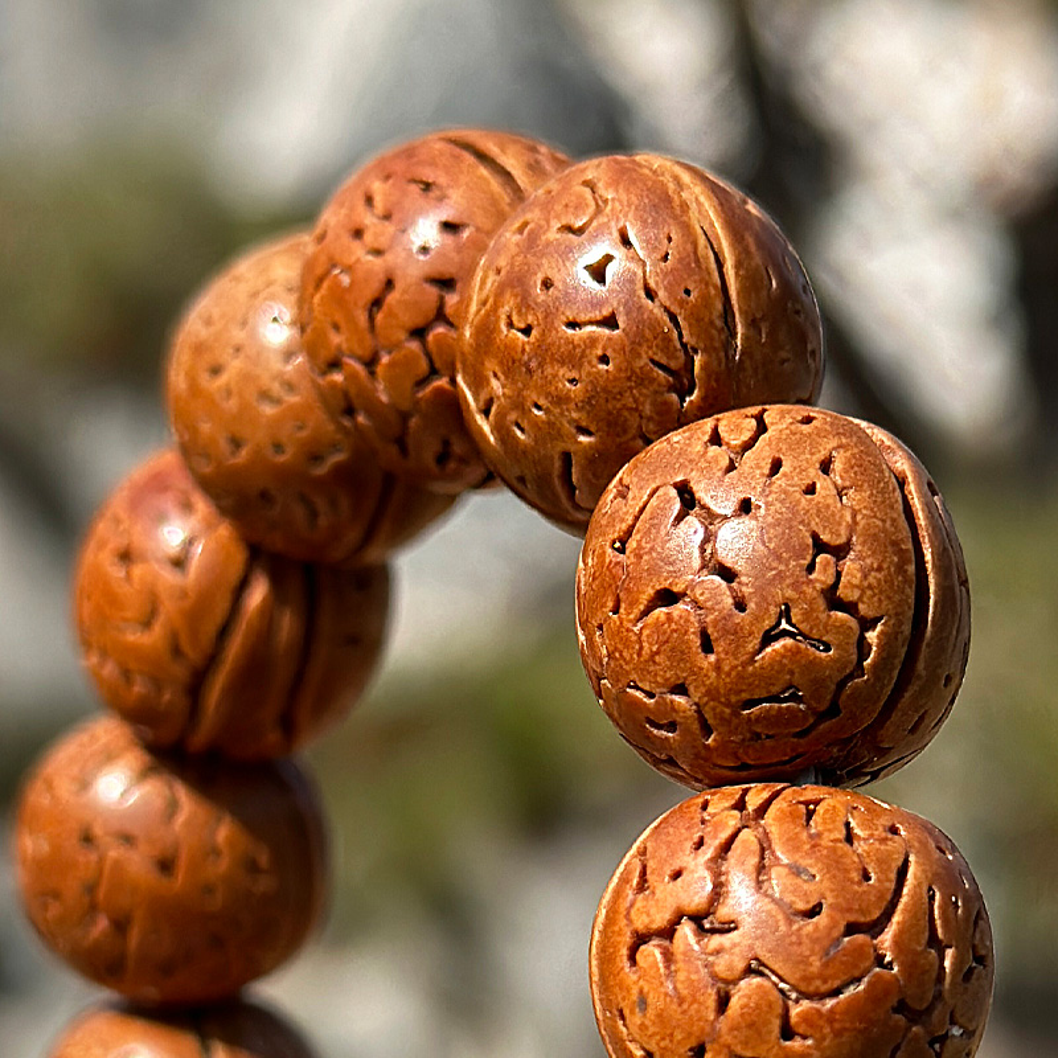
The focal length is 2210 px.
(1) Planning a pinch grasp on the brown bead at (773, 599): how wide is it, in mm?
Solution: 20 millimetres
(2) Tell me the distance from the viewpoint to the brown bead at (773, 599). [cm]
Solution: 11.1 centimetres
